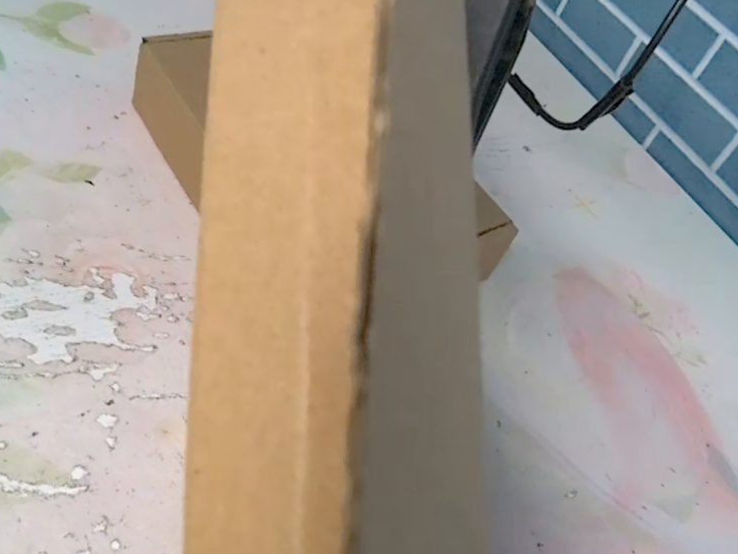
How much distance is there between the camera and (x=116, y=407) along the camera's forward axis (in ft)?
0.959

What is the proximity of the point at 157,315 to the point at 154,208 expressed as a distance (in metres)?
0.072

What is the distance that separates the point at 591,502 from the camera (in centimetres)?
34.6

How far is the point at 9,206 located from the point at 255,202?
1.091ft

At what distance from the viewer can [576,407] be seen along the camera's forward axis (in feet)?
1.260

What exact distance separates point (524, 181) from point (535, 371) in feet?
0.553

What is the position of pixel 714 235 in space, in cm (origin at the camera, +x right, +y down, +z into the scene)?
(26.6, -2.8, 55.0)

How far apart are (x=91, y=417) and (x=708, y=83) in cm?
54.1

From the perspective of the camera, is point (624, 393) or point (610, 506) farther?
point (624, 393)

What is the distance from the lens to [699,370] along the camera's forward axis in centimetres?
43.9

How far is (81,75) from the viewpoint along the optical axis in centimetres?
43.2

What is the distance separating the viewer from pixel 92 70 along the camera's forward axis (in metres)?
0.437

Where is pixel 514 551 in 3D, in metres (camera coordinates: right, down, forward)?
(0.067, 0.120, 0.313)

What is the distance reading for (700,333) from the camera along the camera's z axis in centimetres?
46.4

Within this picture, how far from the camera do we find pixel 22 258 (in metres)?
0.326

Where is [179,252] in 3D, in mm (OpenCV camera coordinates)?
(-103, -11, 362)

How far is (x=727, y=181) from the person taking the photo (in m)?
0.588

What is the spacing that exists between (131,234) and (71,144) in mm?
74
